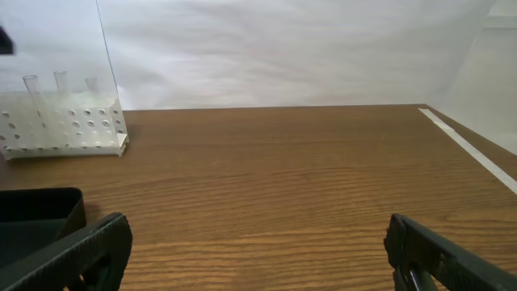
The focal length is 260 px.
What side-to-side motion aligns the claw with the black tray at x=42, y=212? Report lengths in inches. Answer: Left 10.5 inches.
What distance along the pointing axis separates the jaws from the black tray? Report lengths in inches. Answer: Approximately 5.2 inches.
